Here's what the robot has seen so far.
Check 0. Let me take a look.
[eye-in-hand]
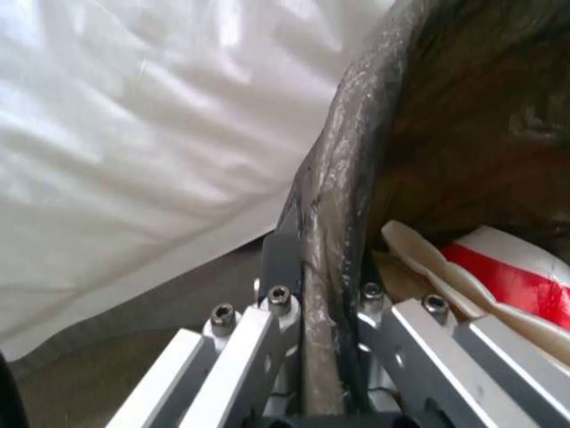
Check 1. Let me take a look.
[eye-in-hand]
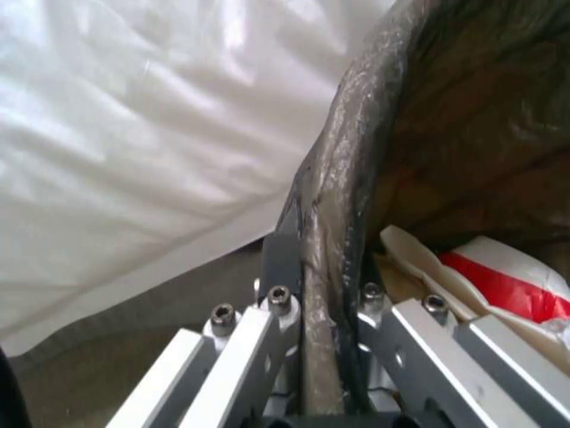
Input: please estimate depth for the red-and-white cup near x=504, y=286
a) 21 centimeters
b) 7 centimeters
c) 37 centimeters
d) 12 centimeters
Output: a) 21 centimeters
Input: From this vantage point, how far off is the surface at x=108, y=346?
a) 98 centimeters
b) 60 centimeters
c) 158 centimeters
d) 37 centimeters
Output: b) 60 centimeters
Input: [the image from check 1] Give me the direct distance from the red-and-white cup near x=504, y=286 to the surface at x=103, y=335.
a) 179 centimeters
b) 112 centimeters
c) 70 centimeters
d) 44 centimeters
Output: c) 70 centimeters
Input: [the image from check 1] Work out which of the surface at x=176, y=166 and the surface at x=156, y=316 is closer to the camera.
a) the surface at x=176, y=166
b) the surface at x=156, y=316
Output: a) the surface at x=176, y=166
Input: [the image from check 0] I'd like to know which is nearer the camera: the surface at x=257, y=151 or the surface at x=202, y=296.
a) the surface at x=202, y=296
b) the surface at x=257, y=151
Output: b) the surface at x=257, y=151
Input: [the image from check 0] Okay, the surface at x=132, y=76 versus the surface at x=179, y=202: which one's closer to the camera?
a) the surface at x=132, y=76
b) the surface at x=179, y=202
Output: a) the surface at x=132, y=76
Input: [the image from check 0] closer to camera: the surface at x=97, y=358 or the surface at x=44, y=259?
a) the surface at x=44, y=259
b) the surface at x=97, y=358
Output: a) the surface at x=44, y=259
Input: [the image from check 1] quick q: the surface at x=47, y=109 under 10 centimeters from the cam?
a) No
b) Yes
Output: a) No
